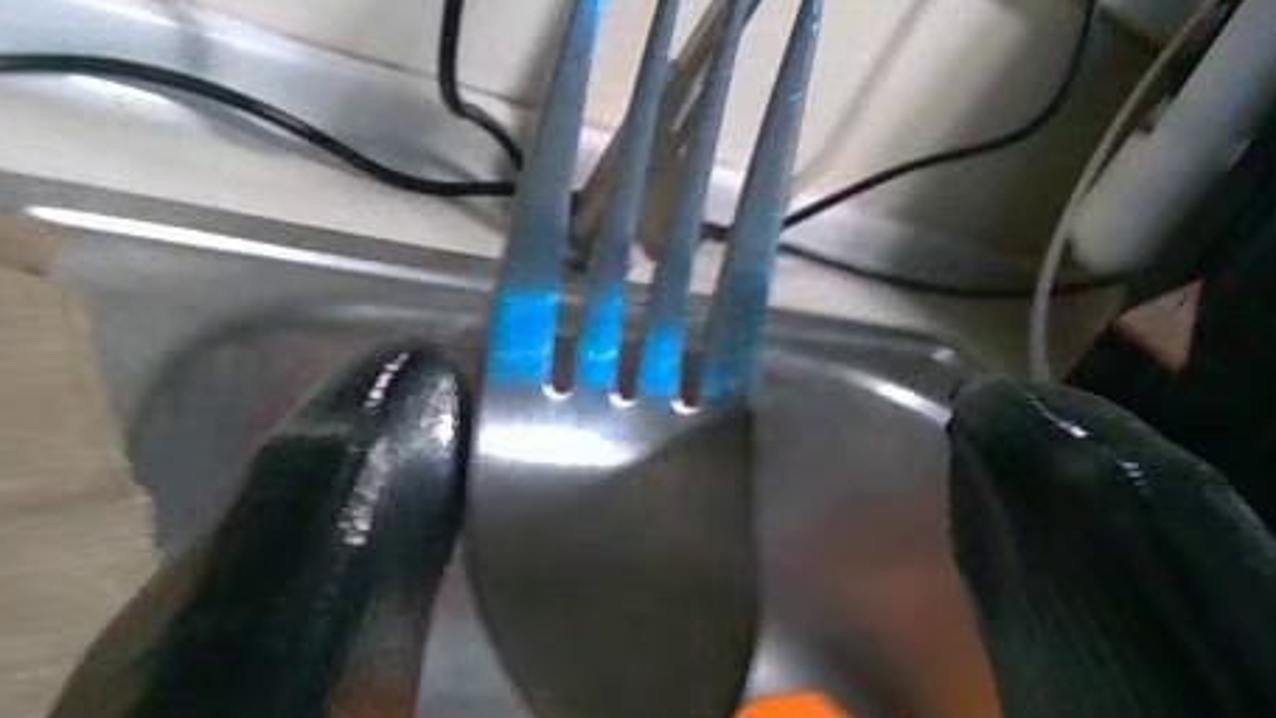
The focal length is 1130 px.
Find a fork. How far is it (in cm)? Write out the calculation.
Location: (609, 472)
Opposite edges: (476, 440), (749, 468)
Apparent size = sqrt((749 - 476)^2 + (468 - 440)^2) = 274 px
True size: about 2.5 cm
Distance = focal length * true size / apparent size = 1130 * 2.5 / 274 = 10.3 cm
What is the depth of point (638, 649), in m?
0.096
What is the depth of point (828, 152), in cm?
64.0
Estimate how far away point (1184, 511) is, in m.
0.073
